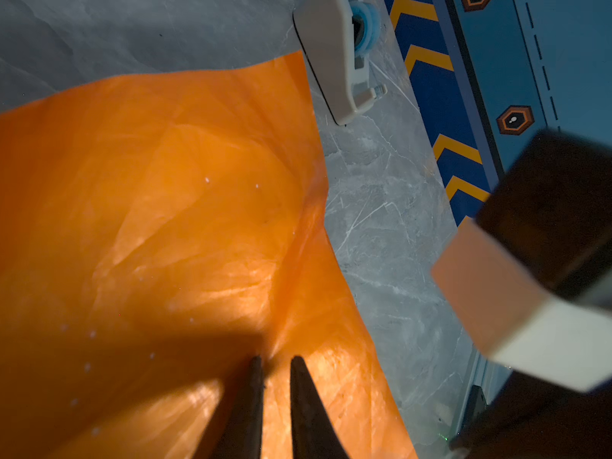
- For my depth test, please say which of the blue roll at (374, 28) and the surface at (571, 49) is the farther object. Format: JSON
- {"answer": "surface at (571, 49)"}
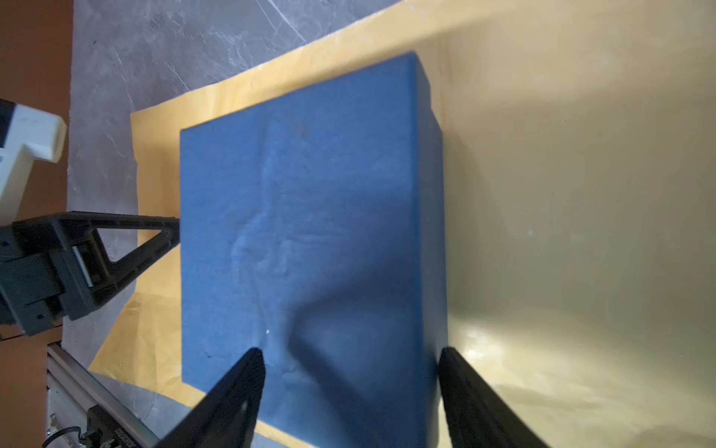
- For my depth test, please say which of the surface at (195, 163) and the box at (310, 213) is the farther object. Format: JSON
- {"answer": "surface at (195, 163)"}
